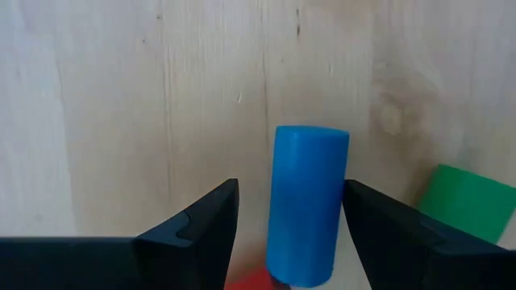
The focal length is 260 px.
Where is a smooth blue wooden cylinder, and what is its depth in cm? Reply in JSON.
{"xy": [310, 147], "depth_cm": 9.3}
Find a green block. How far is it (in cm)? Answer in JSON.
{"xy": [470, 201], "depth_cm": 10.1}
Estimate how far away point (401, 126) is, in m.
0.12
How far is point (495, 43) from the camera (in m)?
0.12
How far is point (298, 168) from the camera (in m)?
0.10
